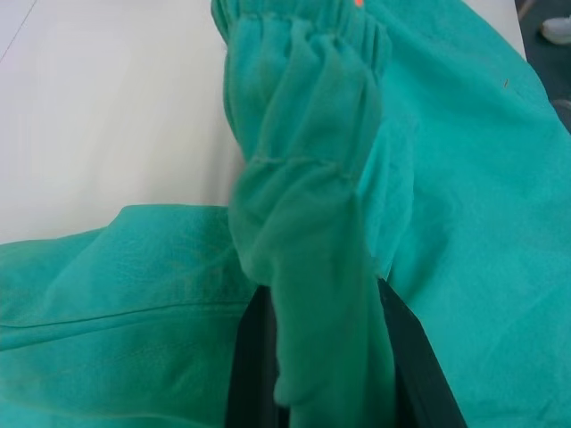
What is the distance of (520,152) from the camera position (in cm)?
14.0

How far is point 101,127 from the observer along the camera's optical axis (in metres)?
0.213

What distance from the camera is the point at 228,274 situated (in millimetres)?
108

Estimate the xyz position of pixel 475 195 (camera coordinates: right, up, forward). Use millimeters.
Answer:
(67, 7, 124)

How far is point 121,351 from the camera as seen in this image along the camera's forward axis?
0.346 feet

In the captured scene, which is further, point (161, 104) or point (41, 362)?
point (161, 104)

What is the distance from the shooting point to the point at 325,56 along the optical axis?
0.075m

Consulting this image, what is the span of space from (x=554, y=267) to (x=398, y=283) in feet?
0.189

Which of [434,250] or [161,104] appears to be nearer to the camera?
[434,250]

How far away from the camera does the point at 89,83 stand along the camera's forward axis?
0.742 feet

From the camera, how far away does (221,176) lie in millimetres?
201

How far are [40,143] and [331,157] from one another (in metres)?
0.212

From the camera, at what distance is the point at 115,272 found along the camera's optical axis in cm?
11.7

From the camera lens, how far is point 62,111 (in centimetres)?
21.7

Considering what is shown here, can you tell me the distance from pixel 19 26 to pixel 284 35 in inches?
10.65

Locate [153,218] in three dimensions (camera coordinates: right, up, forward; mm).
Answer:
(-48, -1, 128)

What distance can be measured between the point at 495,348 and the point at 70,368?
0.129 metres

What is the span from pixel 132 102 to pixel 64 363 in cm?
16.5

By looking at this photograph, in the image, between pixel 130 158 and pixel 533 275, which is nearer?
pixel 533 275

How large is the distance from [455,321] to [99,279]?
11.3cm

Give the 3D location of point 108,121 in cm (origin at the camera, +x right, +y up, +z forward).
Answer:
(-10.9, 5.8, 21.5)
